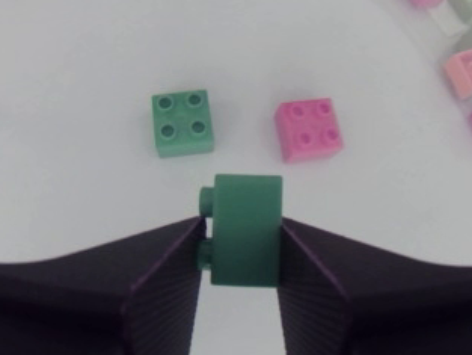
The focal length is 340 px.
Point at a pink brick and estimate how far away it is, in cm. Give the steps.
Location: (308, 130)
Edges: (278, 133), (336, 125)
Span in pixels = √((336 − 278)² + (133 − 125)²) = 59 px
Real span ≈ 3.3 cm
Distance = focal length × real span ÷ span in pixels = 340 × 3.3 ÷ 59 = 19.0 cm
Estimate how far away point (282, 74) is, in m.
0.222
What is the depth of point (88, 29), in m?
0.218
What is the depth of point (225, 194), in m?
0.099
